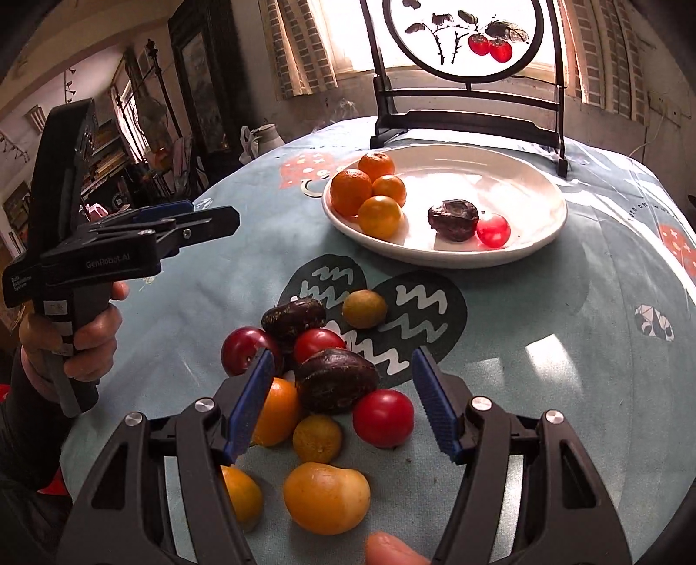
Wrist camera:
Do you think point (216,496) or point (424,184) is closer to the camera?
point (216,496)
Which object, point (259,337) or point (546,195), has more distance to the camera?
point (546,195)
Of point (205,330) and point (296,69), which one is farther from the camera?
point (296,69)
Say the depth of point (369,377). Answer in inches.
about 4.9in
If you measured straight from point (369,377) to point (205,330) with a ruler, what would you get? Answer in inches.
about 6.2in
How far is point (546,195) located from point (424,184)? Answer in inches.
about 5.8in
